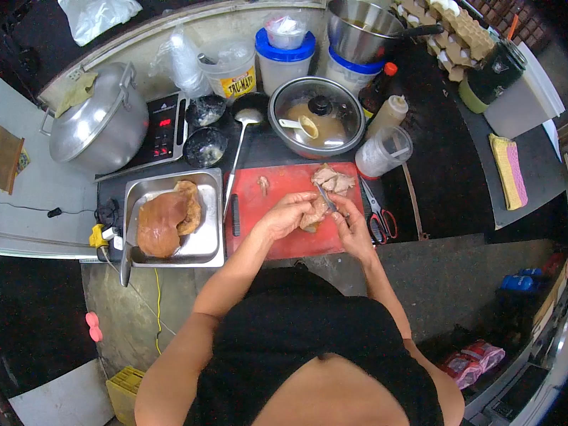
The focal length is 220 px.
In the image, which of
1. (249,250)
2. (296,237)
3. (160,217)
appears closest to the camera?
(249,250)

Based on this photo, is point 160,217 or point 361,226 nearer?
point 361,226

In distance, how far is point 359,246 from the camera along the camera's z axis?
37.5 cm

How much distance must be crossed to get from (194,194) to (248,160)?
0.189 m

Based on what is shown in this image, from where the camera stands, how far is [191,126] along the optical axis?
0.626 meters

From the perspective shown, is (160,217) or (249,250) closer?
(249,250)

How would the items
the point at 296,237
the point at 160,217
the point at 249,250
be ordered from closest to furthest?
the point at 249,250 → the point at 160,217 → the point at 296,237

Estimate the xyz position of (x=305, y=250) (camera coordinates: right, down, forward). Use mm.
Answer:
(58, 100, 582)

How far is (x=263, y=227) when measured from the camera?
37.8 cm

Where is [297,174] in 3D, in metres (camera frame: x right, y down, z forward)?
(0.038, -0.112, 0.624)

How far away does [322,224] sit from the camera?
0.623 meters

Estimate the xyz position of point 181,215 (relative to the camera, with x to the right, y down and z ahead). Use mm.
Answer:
(-271, 5, 534)

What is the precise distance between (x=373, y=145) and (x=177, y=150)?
551mm

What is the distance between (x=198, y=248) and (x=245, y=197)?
0.199 meters

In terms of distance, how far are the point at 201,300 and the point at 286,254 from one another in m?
0.287

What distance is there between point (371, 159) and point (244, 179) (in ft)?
1.157

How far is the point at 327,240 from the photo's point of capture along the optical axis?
594 millimetres

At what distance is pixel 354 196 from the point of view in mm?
613

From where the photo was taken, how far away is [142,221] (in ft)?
1.664

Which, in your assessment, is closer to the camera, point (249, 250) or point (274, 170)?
point (249, 250)

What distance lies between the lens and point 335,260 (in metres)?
1.299

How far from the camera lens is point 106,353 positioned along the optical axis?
44.24 inches

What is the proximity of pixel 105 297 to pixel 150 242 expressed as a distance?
1.472 meters
